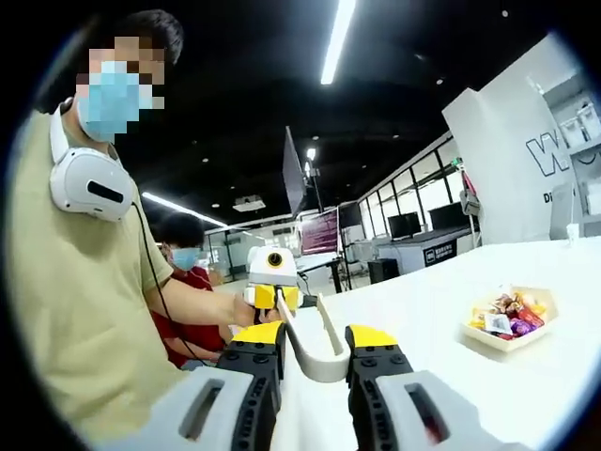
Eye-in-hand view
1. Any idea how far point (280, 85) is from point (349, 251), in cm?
The distance is about 408.3 cm.
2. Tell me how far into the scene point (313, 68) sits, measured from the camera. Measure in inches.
60.8 in.
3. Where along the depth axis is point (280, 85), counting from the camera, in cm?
Point (280, 85) sits about 173.6 cm away.
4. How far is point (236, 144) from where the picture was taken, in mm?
Around 2699 mm.
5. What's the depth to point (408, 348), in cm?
Roughly 27.4 cm from the viewpoint.
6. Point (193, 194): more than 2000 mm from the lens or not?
yes
